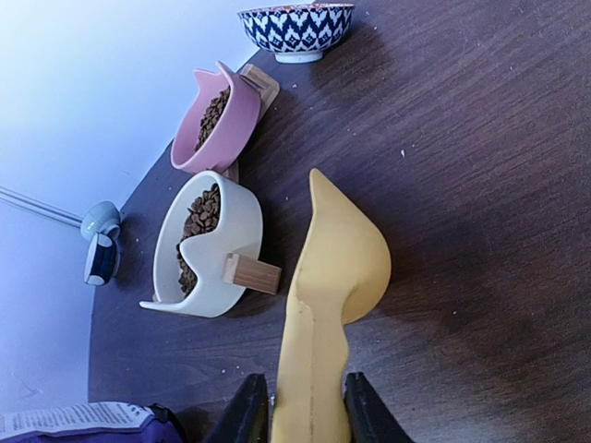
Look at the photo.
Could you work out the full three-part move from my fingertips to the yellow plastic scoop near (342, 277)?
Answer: right by 1.4 centimeters; up by 2.1 centimeters; forward by 3.4 centimeters
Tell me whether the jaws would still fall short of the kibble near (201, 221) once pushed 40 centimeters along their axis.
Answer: no
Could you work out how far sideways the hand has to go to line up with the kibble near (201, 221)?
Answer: left by 8.5 centimeters
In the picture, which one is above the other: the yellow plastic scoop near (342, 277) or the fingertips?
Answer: the yellow plastic scoop near (342, 277)
